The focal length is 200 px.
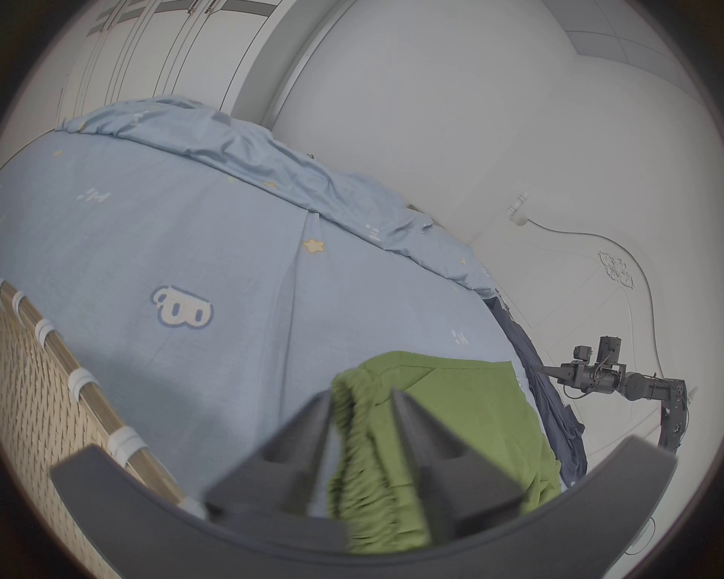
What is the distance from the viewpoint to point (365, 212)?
41.3cm

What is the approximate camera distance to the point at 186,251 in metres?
0.147

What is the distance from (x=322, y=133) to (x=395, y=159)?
0.526m

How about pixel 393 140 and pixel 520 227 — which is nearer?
pixel 520 227

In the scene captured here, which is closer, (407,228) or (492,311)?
(407,228)

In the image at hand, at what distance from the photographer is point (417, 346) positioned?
0.250 metres

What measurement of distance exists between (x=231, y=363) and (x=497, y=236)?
139.7 centimetres

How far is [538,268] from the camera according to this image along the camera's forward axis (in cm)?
79.3

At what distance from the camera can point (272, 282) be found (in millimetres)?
186

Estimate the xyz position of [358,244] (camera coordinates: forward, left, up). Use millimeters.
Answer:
(370, 4, 87)

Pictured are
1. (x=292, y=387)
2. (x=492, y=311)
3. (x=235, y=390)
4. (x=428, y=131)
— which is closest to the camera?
(x=235, y=390)

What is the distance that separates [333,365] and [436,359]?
0.127 meters

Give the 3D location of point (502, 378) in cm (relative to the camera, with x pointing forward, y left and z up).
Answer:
(28.3, -25.4, -15.8)

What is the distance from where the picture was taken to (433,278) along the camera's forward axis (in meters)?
0.480

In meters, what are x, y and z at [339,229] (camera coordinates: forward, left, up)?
(0.370, 0.041, 0.117)

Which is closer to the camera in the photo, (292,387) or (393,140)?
(292,387)

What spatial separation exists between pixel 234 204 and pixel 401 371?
0.996ft

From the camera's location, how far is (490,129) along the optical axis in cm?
106.4

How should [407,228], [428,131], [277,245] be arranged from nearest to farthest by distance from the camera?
[277,245] < [407,228] < [428,131]

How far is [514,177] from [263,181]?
1.571 meters

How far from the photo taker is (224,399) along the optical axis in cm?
9.8

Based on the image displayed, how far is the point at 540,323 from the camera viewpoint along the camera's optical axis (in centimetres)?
72.9

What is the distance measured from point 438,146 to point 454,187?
36.2 centimetres
